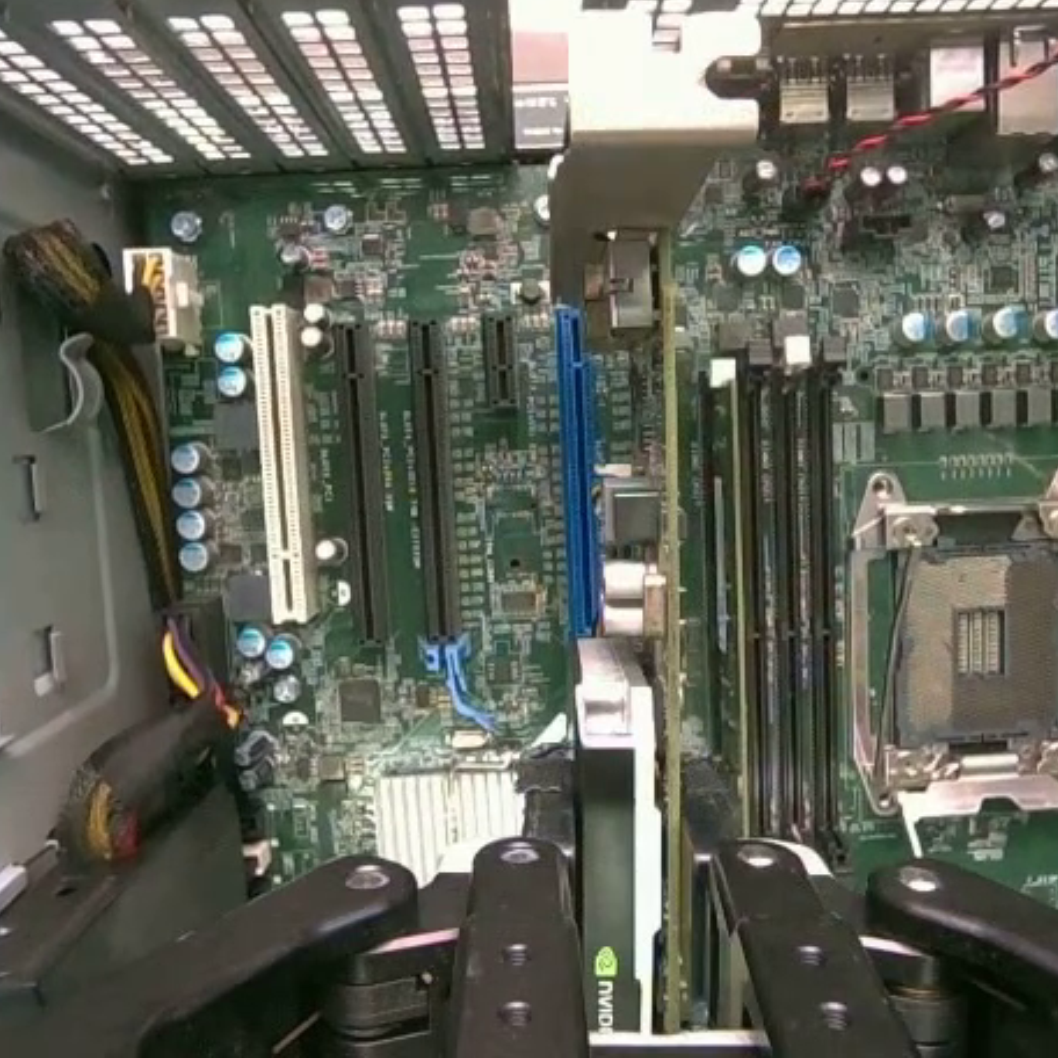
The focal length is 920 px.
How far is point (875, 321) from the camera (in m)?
0.260
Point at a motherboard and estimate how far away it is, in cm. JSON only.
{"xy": [455, 527], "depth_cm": 26.1}
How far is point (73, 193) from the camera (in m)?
0.222
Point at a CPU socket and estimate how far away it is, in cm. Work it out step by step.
Pixel: (975, 627)
Endpoints: (974, 503), (978, 809)
Span in pixels = √((978 − 974)² + (809 − 503)²) = 306 px
Real span ≈ 8.8 cm
Depth = focal length × real span / span in pixels = 920 × 8.8 / 306 = 26.5 cm
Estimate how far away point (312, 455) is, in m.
0.258
